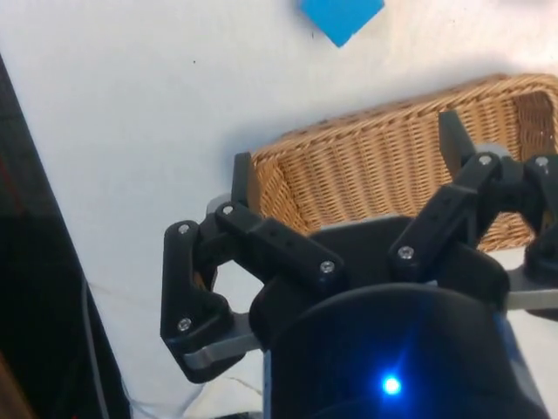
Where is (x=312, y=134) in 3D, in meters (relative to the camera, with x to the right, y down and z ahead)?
(0.029, -0.076, 0.480)

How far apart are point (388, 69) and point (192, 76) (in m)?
0.19

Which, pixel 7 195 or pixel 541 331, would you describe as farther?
pixel 7 195

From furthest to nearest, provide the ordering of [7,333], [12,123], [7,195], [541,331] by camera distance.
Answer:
[7,195]
[12,123]
[7,333]
[541,331]

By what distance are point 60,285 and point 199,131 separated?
3.291 feet

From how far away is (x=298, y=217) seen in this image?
0.59 metres

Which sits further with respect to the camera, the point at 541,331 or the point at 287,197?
the point at 541,331

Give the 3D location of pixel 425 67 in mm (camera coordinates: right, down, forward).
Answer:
(136, -142, 502)

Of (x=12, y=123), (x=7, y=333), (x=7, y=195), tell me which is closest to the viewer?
(x=7, y=333)

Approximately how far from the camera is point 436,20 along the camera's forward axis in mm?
475

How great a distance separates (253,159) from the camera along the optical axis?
0.49 metres

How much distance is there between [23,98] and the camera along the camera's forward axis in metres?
0.54

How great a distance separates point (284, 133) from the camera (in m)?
0.55

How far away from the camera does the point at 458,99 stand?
450 millimetres

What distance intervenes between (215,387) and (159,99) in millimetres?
474

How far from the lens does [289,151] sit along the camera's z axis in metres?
0.48

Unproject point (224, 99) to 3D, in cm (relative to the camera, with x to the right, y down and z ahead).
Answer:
(-5.6, -11.8, 52.9)

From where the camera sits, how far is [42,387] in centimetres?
114.8

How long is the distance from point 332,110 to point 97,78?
23.2 centimetres

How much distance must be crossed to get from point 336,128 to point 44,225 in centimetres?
145.6

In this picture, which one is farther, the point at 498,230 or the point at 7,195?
the point at 7,195

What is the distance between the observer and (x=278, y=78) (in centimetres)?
51.3

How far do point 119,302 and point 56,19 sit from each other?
0.37m
